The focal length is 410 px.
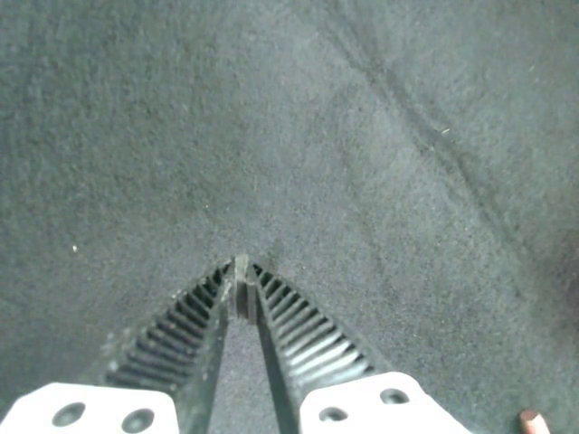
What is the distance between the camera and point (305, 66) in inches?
5.57

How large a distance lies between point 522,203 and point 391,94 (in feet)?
0.235

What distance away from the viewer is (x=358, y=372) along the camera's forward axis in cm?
8.6

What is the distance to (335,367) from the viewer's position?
86 mm

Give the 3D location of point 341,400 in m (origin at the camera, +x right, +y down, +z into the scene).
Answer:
(0.011, 0.035, 0.076)

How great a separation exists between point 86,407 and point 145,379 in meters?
0.013

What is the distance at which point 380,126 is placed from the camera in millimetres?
148

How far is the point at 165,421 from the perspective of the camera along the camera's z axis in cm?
6.9

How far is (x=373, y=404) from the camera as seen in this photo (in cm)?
7.5

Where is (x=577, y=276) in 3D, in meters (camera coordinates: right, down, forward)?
(0.124, 0.027, 0.171)

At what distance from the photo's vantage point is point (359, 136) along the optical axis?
0.147 m

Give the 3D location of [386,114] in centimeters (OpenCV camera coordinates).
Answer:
(3.8, -3.5, 14.8)

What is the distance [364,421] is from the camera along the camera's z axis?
7.2cm

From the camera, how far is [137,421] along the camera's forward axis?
0.071 metres
